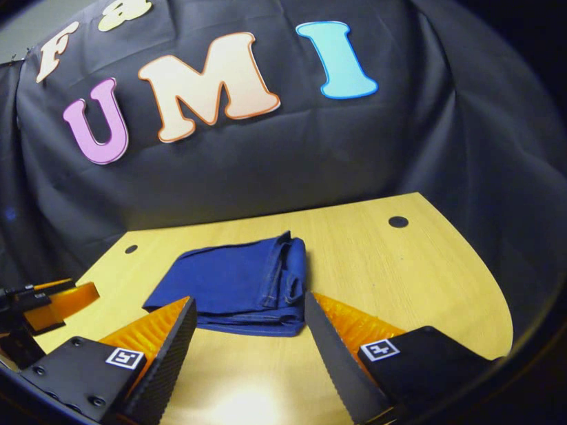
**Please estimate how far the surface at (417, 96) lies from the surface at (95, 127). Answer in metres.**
I get 1.005 m.

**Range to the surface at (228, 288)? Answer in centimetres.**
It's roughly 39.5 cm from the lens.

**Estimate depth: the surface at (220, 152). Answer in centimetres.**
56.5 cm.

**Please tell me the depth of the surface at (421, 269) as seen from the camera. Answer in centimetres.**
The surface at (421, 269) sits about 39.5 cm away.

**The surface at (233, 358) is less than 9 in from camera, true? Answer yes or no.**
no

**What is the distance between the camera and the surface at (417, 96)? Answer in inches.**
Its depth is about 19.1 in.

